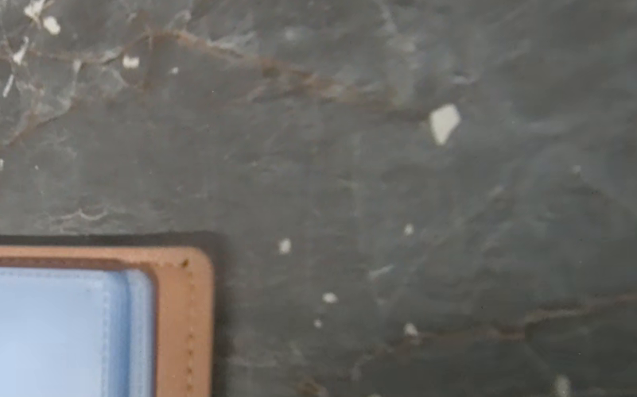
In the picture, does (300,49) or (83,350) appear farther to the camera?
(300,49)

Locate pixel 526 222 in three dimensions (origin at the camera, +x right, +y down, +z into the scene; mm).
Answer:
(32, 5, 107)

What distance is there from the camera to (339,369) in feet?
0.335

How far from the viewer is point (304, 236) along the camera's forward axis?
0.348 feet

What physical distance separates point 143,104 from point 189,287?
0.122 feet

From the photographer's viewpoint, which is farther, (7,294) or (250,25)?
(250,25)

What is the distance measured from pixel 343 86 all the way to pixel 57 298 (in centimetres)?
6.5

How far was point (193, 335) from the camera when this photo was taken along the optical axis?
0.099 m

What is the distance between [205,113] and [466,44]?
1.79 inches

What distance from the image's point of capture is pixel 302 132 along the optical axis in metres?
0.109

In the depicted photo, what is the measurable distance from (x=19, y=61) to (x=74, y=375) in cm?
6.8

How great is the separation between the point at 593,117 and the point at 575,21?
0.015m

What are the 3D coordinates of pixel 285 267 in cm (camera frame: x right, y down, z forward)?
(-0.6, 1.2, 10.5)

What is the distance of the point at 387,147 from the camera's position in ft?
0.358

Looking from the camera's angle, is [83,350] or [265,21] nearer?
[83,350]

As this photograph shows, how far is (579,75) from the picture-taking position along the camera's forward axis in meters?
0.112

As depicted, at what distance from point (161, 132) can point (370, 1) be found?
43mm

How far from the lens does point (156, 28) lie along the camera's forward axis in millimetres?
112

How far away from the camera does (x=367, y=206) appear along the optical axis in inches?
4.22

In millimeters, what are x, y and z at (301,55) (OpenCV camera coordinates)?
(-4, -25, 112)

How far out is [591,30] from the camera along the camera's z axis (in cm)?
11.3
